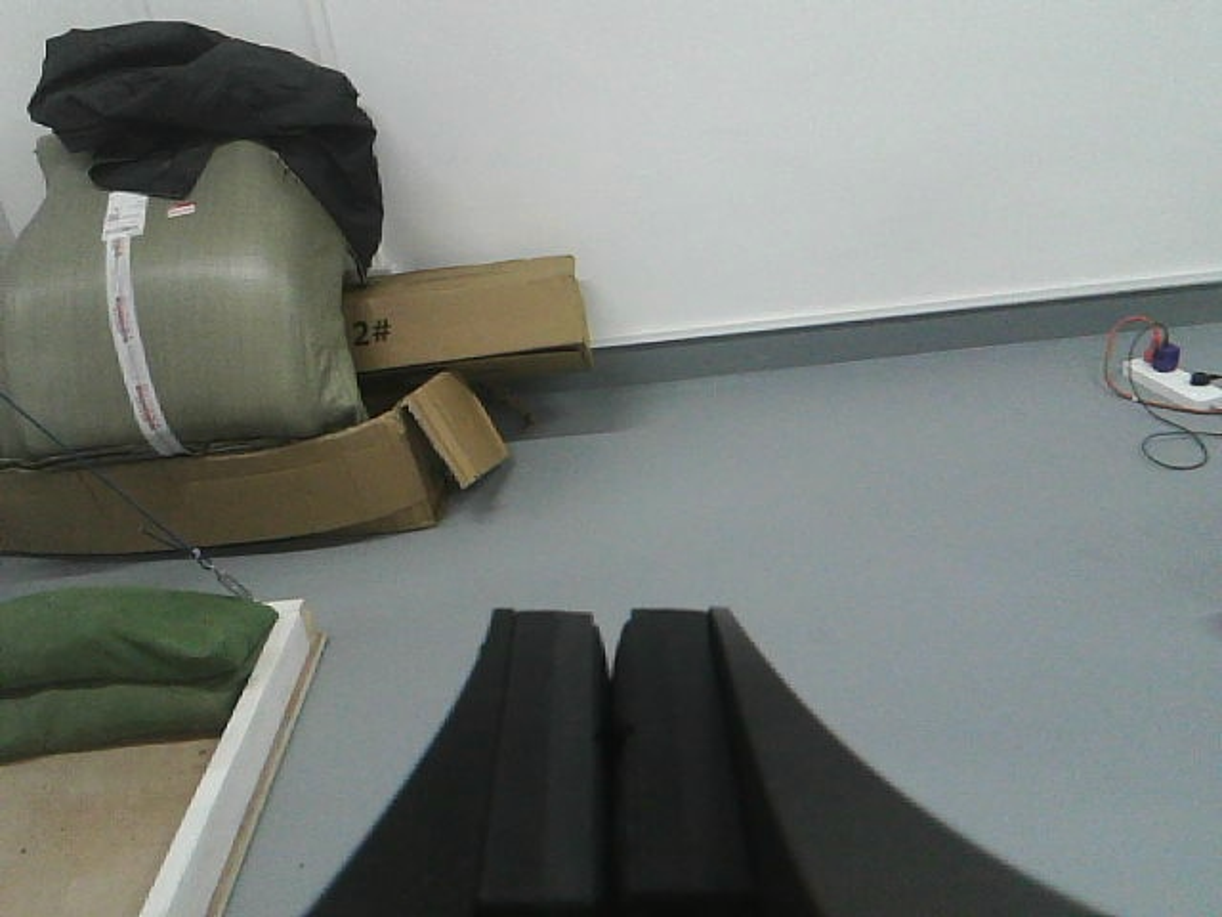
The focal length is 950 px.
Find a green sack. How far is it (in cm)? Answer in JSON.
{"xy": [104, 667], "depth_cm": 134.6}
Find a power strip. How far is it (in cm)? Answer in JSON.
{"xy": [1169, 386], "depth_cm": 194.8}
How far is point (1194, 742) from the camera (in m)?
1.198
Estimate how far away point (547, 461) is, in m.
2.025
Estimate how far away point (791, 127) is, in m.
2.019
